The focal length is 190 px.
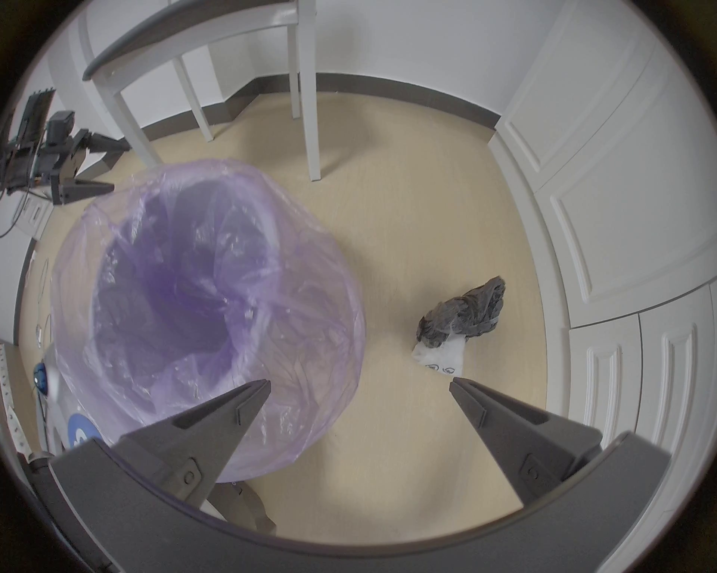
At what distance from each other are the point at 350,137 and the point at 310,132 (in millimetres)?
269

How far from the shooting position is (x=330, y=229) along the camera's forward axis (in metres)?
0.411

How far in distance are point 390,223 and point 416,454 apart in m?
0.488

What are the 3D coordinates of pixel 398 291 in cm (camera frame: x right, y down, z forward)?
(7.9, 0.8, 38.3)

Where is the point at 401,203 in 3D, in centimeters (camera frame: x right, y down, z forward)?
(10.6, -20.9, 45.4)

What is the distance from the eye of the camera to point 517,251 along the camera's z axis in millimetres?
456

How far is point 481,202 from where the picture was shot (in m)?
0.497

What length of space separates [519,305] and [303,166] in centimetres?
67.6

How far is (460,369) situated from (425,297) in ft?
0.505

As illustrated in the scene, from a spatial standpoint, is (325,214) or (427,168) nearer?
(325,214)

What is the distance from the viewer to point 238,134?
50.0cm

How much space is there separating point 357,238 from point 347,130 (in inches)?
17.36

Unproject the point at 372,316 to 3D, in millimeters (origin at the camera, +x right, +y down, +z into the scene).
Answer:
(27, 54, 364)

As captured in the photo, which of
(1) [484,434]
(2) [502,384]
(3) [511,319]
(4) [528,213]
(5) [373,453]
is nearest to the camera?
(1) [484,434]

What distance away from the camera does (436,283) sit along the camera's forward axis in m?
0.396

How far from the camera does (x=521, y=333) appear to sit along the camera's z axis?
38.2cm

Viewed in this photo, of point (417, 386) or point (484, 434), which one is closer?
point (484, 434)

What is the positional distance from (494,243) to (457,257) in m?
0.147

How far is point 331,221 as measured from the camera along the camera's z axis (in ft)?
1.368

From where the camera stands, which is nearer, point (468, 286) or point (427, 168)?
point (468, 286)

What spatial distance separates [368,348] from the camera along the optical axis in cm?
34.4

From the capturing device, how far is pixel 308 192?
43.7 cm

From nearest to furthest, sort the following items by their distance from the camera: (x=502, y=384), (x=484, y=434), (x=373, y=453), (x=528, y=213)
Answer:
(x=484, y=434) < (x=373, y=453) < (x=502, y=384) < (x=528, y=213)
